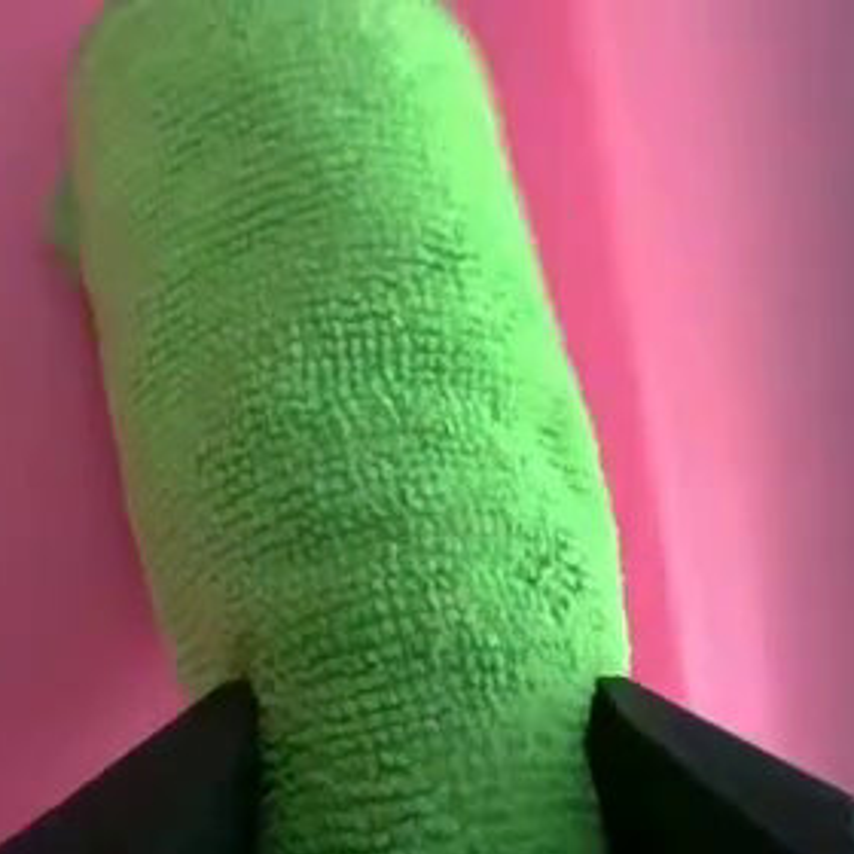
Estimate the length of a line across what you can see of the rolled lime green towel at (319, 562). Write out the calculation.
Actual span: about 5.2 cm
Edge pixels: (154, 593), (610, 510)
Span in pixels = sqrt((610 - 154)^2 + (593 - 510)^2) = 463 px
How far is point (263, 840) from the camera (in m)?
0.095
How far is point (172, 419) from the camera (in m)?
0.110
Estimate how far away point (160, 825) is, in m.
0.071
